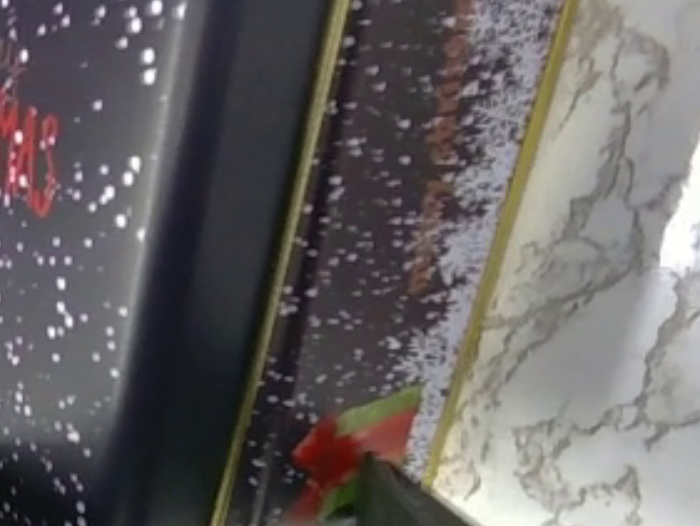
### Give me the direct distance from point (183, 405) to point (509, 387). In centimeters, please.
Approx. 6.4 cm.

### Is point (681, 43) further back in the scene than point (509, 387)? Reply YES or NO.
NO.

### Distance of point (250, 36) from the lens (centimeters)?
Approx. 9.6 cm.

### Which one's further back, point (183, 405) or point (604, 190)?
Point (604, 190).

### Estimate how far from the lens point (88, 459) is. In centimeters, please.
Approx. 11.4 cm.

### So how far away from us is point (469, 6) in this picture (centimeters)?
Approx. 11.7 cm.

